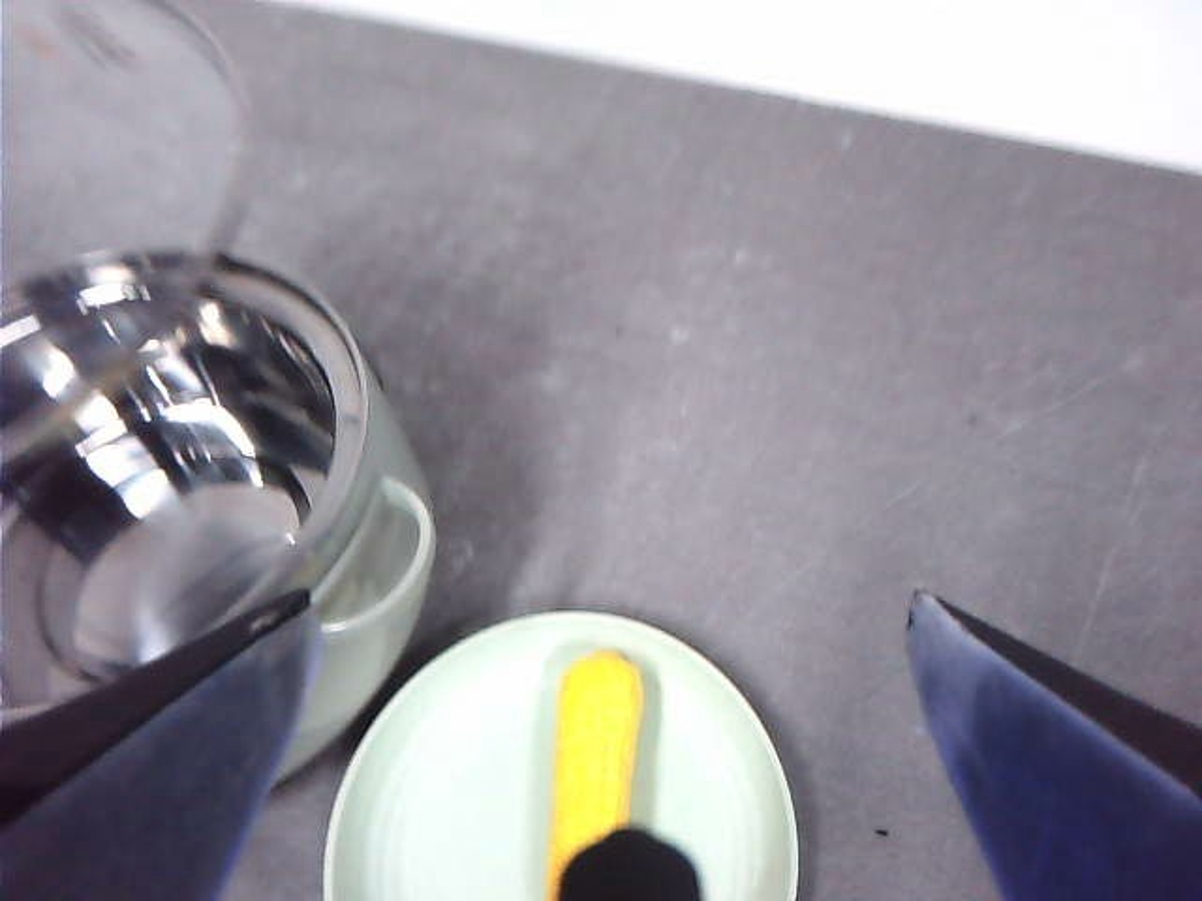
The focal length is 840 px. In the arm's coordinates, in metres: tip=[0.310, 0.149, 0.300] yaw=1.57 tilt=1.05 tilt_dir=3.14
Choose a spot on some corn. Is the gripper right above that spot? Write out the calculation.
Corn: pixel (596, 742)
Spot straight below the gripper: below the picture
Offset right in the picture ≈ -0.006 m
Offset up in the picture ≈ 0.067 m
Picture right, in the arm's axes = (cos(yaw), sin(yaw)) = (cos(1.57), sin(1.57)) = (0.001, 1.000)
Picture up, in the arm's axes = (-sin(yaw), cos(yaw)) = (-1.000, 0.001)
Move = offset right × picture right + offset up × picture up = -0.006 × (0.001, 1.000) + 0.067 × (-1.000, 0.001) = (-0.067, -0.006) m
New position = tip + move = (0.310, 0.149) + (-0.067, -0.006) = (0.243, 0.143) m
Distance to move = √((-0.067)² + (-0.006)²) = 0.067 m
Lined up (within 0.02 m)? 0.067 ≥ 0.02, so no
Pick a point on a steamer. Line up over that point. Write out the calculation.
Steamer: pixel (367, 545)
Spot straight below the gripper: below the picture
Offset right in the picture ≈ -0.098 m
Offset up in the picture ≈ 0.119 m
Picture right, in the arm's axes = (cos(yaw), sin(yaw)) = (cos(1.57), sin(1.57)) = (0.001, 1.000)
Picture up, in the arm's axes = (-sin(yaw), cos(yaw)) = (-1.000, 0.001)
Move = offset right × picture right + offset up × picture up = -0.098 × (0.001, 1.000) + 0.119 × (-1.000, 0.001) = (-0.119, -0.098) m
New position = tip + move = (0.310, 0.149) + (-0.119, -0.098) = (0.191, 0.051) m
Distance to move = √((-0.119)² + (-0.098)²) = 0.154 m
Lined up before moving (within 0.02 m)? 0.154 ≥ 0.02, so no
